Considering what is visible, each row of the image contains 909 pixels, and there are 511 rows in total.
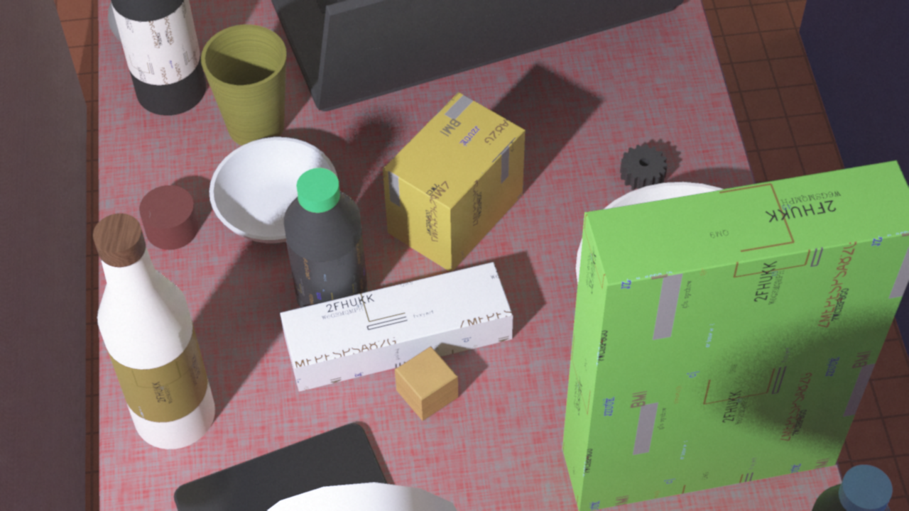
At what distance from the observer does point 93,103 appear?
2.253 metres

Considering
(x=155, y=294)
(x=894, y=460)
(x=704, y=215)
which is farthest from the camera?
(x=894, y=460)

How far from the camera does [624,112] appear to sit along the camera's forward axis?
1.350 metres

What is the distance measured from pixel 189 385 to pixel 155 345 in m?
0.068

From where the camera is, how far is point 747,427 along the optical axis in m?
1.082

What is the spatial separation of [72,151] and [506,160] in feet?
3.333

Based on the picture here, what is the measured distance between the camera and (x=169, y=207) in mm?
1263

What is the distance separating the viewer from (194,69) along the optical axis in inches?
52.35

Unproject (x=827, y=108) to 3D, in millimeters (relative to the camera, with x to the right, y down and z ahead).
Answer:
(516, -204, 2220)

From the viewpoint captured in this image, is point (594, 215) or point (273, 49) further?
point (273, 49)

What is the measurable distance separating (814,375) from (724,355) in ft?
0.269

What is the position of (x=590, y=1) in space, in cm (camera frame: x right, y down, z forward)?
(11.1, -20.8, 131.5)

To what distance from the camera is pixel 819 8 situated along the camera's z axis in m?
2.205

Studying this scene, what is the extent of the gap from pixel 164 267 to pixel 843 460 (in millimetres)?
985

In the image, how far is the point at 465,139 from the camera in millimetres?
1227

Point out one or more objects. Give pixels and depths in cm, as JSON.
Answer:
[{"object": "bowl", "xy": [262, 185], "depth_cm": 130.6}, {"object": "gear", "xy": [643, 167], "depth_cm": 129.7}]

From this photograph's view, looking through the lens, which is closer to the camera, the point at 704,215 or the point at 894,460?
the point at 704,215

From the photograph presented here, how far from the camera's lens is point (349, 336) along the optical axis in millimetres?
1186
